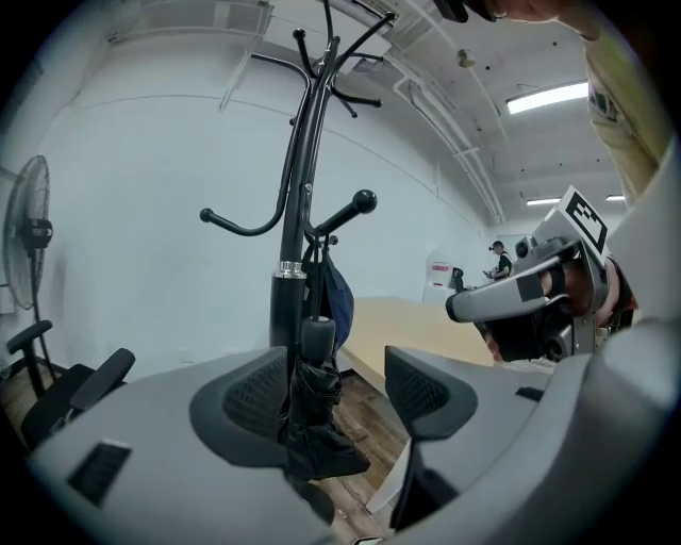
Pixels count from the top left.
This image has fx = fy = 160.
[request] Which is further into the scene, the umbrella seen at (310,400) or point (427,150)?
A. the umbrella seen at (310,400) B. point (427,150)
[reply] B
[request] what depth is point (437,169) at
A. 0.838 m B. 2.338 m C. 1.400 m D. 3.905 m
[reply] B
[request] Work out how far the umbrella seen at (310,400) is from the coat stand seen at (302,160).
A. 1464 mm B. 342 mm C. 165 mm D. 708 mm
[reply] B
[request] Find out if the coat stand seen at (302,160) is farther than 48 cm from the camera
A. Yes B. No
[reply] B
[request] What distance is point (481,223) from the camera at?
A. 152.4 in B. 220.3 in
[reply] A
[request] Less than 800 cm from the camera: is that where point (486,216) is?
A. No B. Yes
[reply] B
